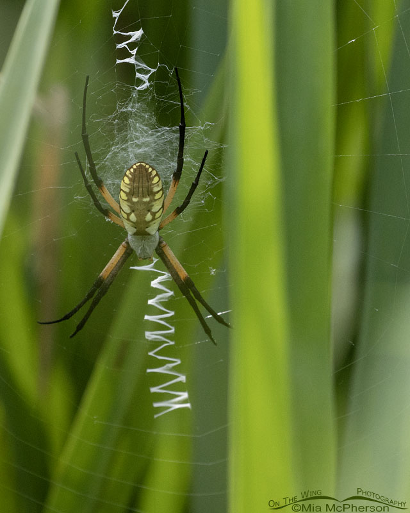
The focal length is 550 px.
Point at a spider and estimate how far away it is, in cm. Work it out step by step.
Location: (140, 222)
Edges: (175, 68), (215, 343)
Size in the image = √((215 - 175)² + (343 - 68)²) = 278 px
Real size ≈ 6.6 cm
Depth = focal length × real size / size in the image = 550 × 6.6 / 278 = 13.1 cm
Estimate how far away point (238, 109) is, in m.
0.088
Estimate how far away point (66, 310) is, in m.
0.134
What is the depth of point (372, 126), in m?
0.111
